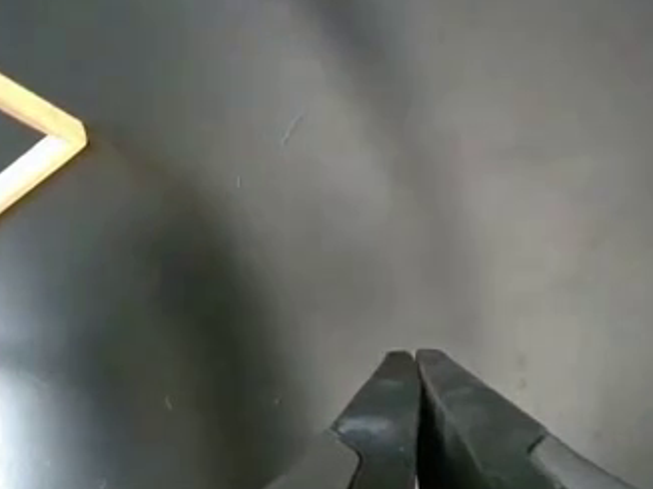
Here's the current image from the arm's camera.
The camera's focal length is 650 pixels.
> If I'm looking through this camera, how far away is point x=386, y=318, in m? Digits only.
0.287
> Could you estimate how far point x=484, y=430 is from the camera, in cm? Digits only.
7.3
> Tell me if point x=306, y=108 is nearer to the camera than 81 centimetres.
yes
